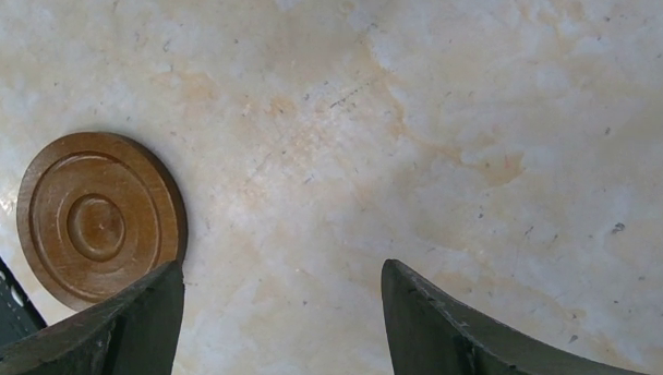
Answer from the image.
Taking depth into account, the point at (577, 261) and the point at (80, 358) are 0.220 meters apart.
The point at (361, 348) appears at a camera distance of 0.251 meters.
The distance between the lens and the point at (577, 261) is 0.228 meters.
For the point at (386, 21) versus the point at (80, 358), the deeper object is the point at (386, 21).
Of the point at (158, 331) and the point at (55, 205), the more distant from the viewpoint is the point at (55, 205).
